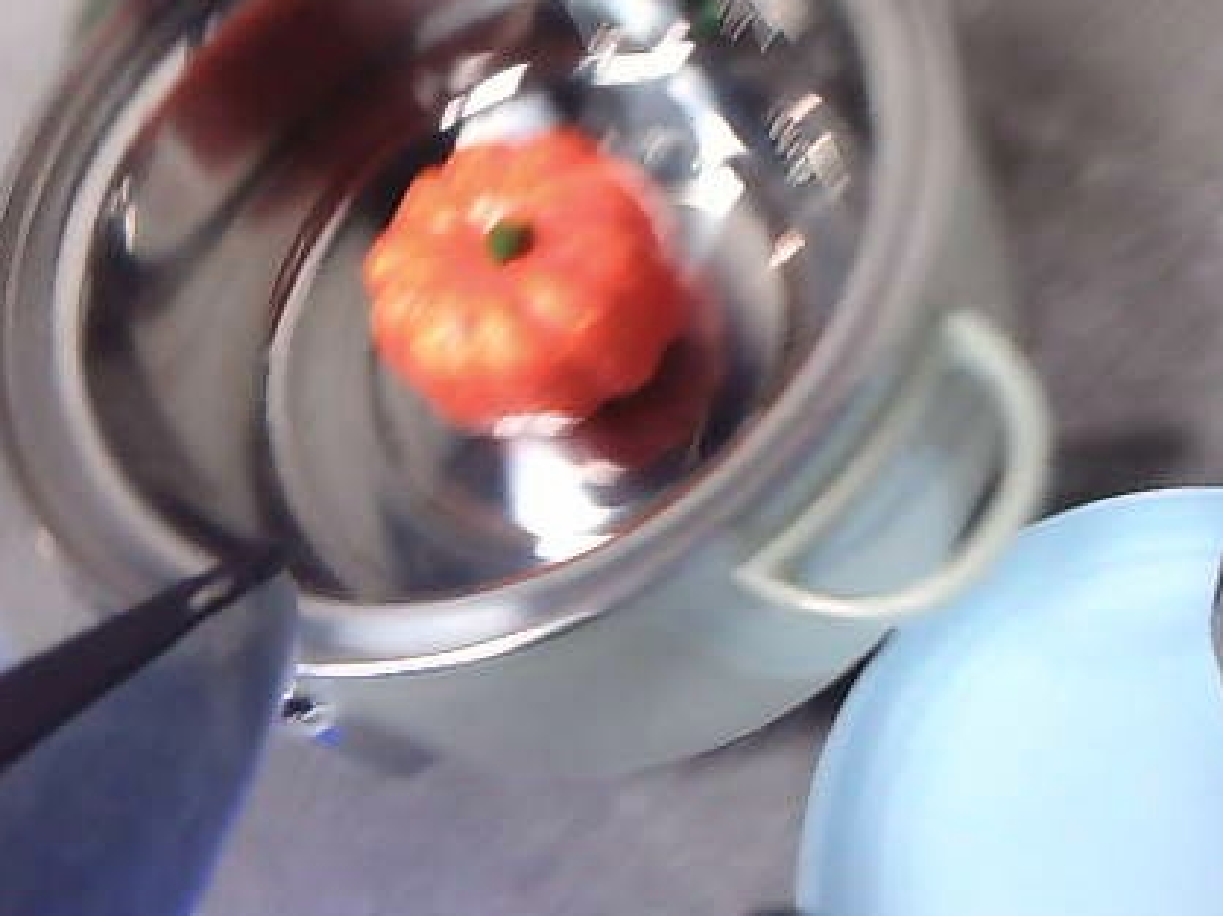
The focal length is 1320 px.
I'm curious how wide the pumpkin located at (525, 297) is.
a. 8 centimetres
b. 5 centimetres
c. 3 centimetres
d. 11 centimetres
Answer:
a
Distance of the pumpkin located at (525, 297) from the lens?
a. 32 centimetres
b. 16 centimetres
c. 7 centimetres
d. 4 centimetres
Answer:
a
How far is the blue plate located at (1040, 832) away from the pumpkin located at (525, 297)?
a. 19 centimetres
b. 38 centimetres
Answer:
a
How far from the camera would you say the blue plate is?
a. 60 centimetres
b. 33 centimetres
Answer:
b
